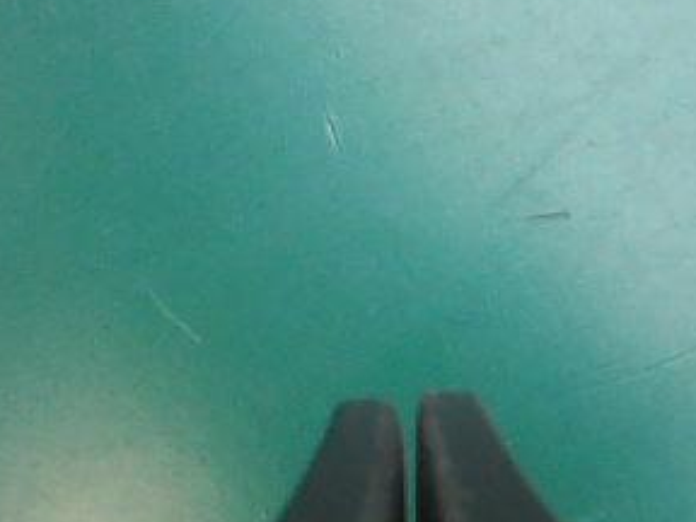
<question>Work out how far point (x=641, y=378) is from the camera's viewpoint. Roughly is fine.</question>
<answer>25 cm</answer>
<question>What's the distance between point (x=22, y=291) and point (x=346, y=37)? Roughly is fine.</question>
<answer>9 cm</answer>
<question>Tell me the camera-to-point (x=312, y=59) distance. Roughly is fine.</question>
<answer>26 cm</answer>
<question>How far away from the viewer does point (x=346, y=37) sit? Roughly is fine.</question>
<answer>26 cm</answer>
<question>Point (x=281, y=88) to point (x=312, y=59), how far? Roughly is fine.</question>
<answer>1 cm</answer>
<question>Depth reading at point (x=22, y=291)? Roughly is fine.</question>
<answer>27 cm</answer>
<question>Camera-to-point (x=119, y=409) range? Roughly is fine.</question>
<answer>26 cm</answer>
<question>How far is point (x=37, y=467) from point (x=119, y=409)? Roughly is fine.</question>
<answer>2 cm</answer>
